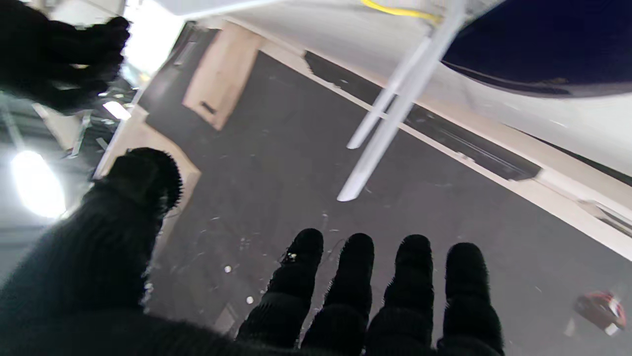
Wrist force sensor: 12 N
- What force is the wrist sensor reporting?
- The wrist sensor is reporting 12 N.
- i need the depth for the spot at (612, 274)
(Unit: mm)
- approximately 429 millimetres
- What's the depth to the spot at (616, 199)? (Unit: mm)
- approximately 428 millimetres
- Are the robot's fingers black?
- Yes, they're black.
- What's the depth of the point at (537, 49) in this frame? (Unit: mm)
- approximately 219 millimetres
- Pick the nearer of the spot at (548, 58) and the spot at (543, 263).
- the spot at (548, 58)
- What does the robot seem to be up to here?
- It seems to be holding its open hand over a work surface, but the exact task isn't clear.
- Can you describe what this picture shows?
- A black robotic hand with several fingers is spread over a dark grey surface with pale edging, with white strips and a glossy dark blue object near the top.
